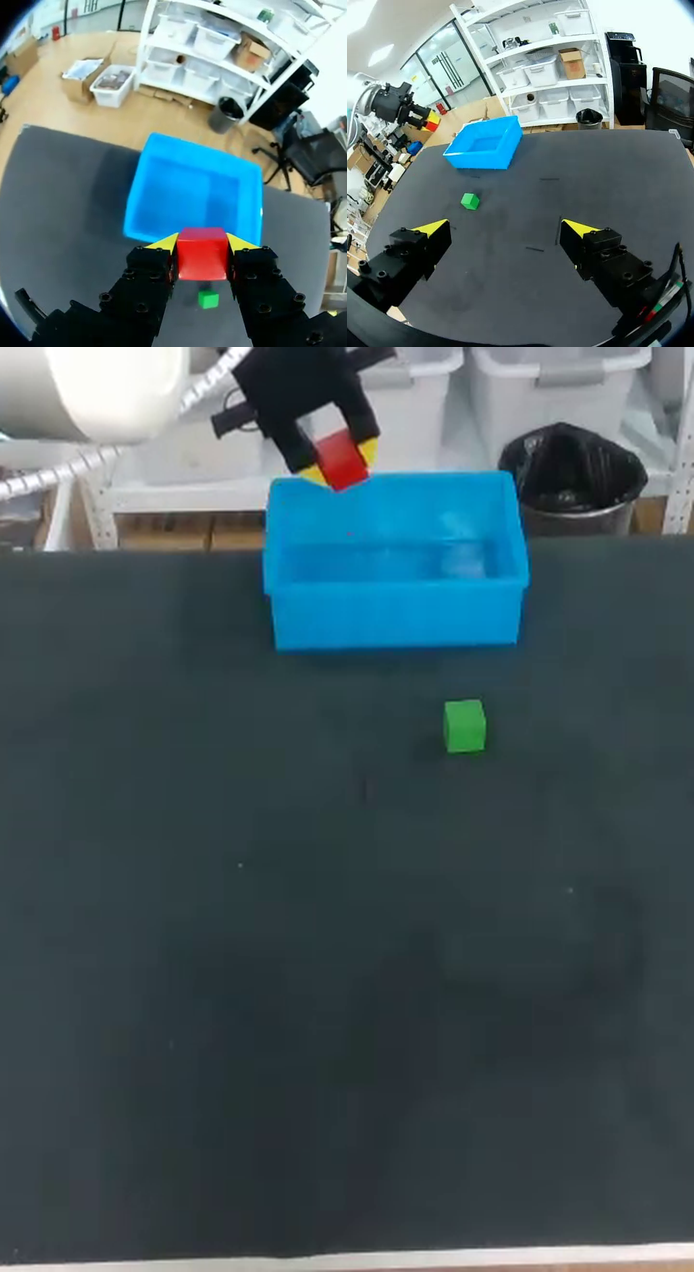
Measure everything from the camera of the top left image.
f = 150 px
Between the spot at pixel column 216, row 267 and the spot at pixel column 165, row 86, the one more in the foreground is the spot at pixel column 216, row 267.
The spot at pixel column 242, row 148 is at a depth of 134.2 cm.
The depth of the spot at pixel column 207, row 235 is 11.0 cm.
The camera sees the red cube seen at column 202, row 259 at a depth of 9.9 cm.
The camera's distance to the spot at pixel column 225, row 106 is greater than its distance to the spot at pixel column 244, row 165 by 92.1 cm.
